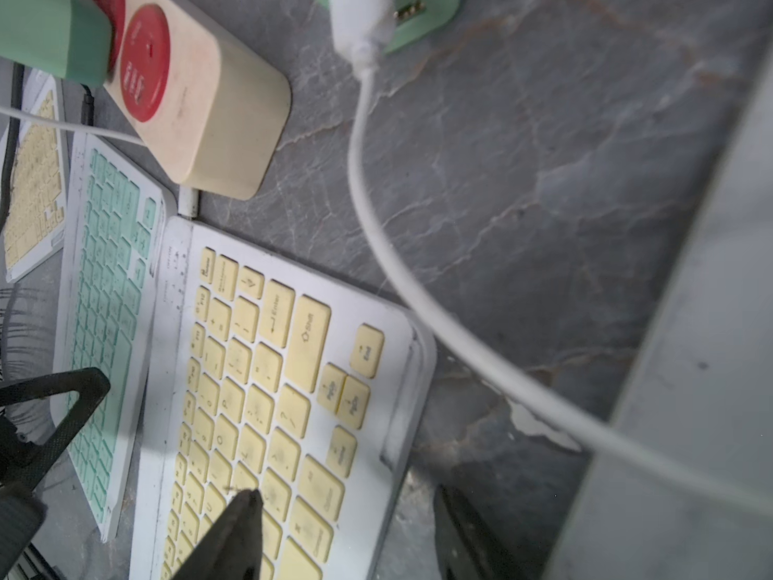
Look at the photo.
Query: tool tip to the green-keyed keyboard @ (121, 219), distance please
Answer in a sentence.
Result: The separation between the fingertips and the green-keyed keyboard @ (121, 219) measures 20.4 centimetres.
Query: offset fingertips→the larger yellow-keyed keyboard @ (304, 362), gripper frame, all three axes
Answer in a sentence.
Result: In the tool frame, the larger yellow-keyed keyboard @ (304, 362) is offset from the fingertips by 1.6 centimetres left, 1.8 centimetres up and 3.7 centimetres forward.
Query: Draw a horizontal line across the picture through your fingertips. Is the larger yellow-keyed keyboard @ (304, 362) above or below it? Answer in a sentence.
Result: The larger yellow-keyed keyboard @ (304, 362) appears above the fingertips in the picture.
